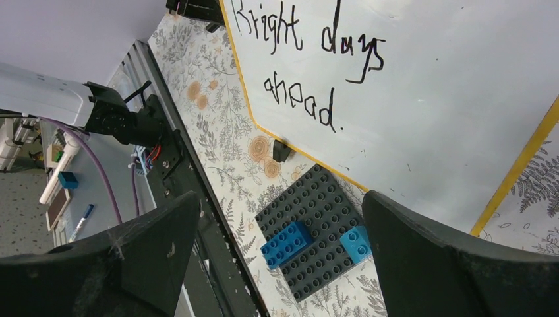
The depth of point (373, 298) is 12 in.
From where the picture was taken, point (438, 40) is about 7 in away.
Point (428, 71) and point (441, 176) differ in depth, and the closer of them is point (428, 71).
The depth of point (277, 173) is 16 in.
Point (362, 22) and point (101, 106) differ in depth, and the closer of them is point (362, 22).
